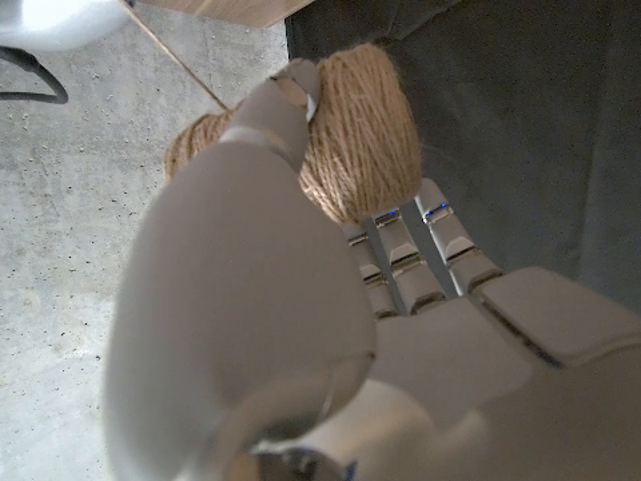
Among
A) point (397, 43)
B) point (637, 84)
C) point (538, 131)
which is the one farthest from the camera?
point (397, 43)

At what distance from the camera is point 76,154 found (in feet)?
2.230

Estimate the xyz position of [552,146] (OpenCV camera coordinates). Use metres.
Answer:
(0.264, -0.098, 0.319)

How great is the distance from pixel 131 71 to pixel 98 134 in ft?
0.483

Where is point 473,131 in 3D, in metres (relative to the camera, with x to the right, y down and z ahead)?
(0.214, -0.139, 0.401)

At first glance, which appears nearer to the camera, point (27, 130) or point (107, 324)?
point (27, 130)

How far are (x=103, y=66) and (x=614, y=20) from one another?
33.51 inches

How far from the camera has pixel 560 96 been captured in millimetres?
307

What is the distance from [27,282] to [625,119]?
1014 millimetres

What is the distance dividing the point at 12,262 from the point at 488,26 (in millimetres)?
932

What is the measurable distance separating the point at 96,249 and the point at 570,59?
915 millimetres

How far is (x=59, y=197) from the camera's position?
67.8 cm

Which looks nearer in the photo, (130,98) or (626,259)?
(626,259)

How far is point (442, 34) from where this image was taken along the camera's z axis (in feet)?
1.373

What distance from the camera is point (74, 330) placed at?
743 millimetres

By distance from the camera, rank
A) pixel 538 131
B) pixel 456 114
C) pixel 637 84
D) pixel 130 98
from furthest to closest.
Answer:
pixel 130 98 > pixel 456 114 > pixel 538 131 > pixel 637 84

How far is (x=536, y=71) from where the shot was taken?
1.060 feet

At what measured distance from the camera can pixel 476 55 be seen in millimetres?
381

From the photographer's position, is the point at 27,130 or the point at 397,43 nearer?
the point at 397,43

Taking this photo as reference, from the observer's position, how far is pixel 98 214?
72.3 cm

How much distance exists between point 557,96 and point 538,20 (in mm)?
80

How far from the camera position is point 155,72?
2.386 ft

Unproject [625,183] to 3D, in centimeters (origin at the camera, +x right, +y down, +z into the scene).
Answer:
(30.0, -5.1, 27.0)
